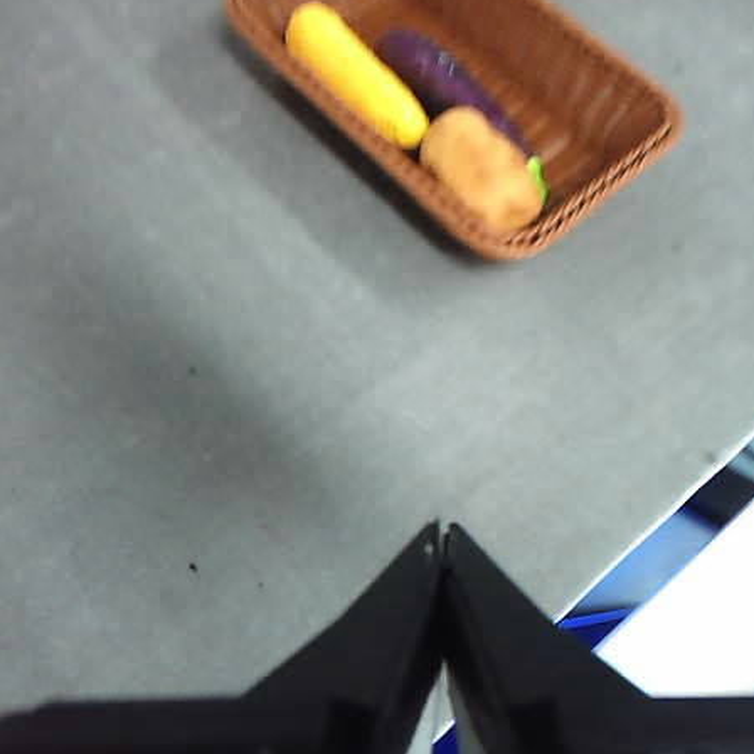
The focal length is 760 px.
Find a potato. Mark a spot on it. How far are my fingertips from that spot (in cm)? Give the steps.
Where the fingertips would meet: pixel (441, 549), depth ≈ 13.3 cm
Potato: pixel (468, 153), depth ≈ 48.8 cm
Ahead = object depth - fingertip depth = 48.8 - 13.3 = 35.5 cm
Right of the fingertips ≈ 1.7 cm
Down from the fingertips ≈ -18.1 cm
Distance = √(ahead² + right² + down²) = √(35.5² + 1.7² + (-18.1)²) = 39.9 cm
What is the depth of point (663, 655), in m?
0.43
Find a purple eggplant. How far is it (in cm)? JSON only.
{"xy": [435, 74], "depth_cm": 52.2}
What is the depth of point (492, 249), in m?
0.47
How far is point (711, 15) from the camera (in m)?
0.66
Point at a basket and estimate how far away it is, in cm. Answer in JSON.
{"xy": [591, 115], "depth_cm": 55.0}
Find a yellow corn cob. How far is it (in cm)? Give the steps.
Pixel: (322, 41)
Opposite edges: (338, 95), (375, 58)
Apparent span = √((375 - 338)² + (95 - 58)²) = 52 px
Actual span ≈ 3.6 cm
Depth = focal length · actual span / apparent span = 760 · 3.6 / 52 = 52.6 cm
